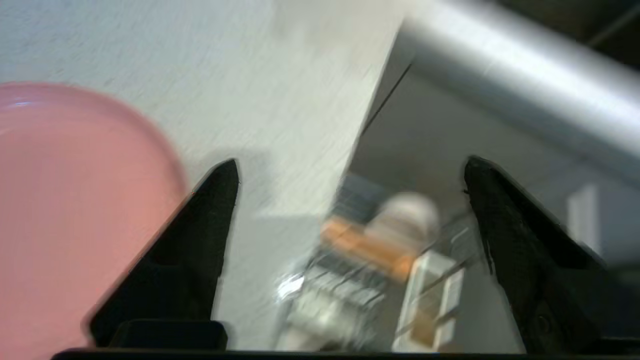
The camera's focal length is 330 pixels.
Report the depth value at pixel [74, 100].

~25.8 centimeters

Report the depth value at pixel [120, 263].

~23.1 centimeters

Report the depth value at pixel [484, 151].

~56.0 centimeters

Report the depth value at pixel [56, 107].

~25.7 centimeters

Report the depth value at pixel [31, 99].

~25.2 centimeters

Report the depth value at pixel [66, 263].

~22.6 centimeters

